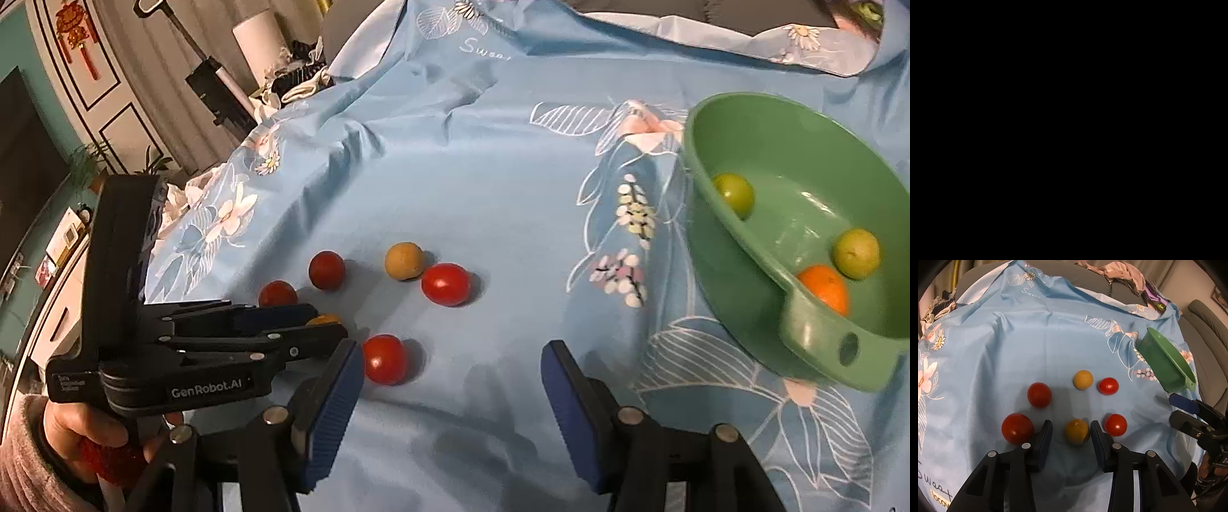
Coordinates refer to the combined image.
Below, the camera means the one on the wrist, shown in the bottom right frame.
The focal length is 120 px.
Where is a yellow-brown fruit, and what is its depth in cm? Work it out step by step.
Position in the image: (1077, 431)
Endpoints: (1077, 418), (1077, 445)
Span in pixels = 445 - 418 = 27 px
True span ≈ 2.7 cm
Distance from the camera = focal length × true span / span in pixels = 120 × 2.7 / 27 = 12.0 cm
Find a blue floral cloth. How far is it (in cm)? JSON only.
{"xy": [1033, 347], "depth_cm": 18.3}
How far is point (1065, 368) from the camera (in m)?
0.177
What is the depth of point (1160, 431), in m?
0.123
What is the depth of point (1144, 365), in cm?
20.1
